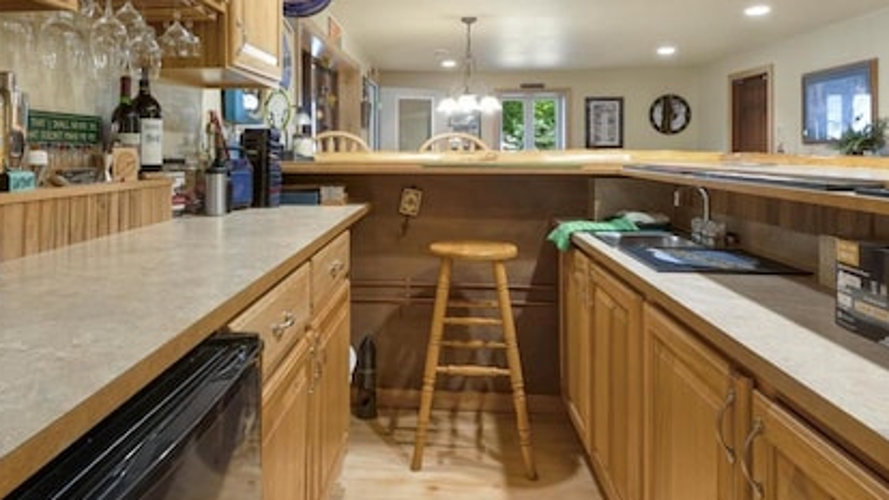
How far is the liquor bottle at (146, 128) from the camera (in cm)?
197.5
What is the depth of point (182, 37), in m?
1.978
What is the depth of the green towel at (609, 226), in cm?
260.2
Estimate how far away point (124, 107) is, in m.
1.932
